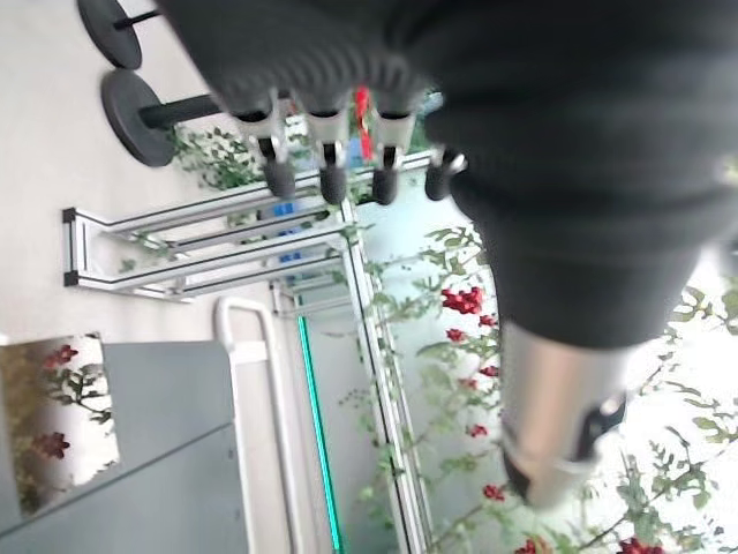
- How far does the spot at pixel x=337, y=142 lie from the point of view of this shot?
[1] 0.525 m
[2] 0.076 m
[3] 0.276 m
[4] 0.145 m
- 4
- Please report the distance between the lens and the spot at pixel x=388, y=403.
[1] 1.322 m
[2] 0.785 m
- 2
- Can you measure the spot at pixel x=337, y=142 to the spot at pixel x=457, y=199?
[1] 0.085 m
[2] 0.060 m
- 1
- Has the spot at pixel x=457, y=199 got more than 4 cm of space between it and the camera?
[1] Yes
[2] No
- 1
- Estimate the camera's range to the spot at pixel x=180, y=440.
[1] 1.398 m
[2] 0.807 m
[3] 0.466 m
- 3
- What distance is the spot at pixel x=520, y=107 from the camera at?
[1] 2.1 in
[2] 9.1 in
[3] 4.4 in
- 1
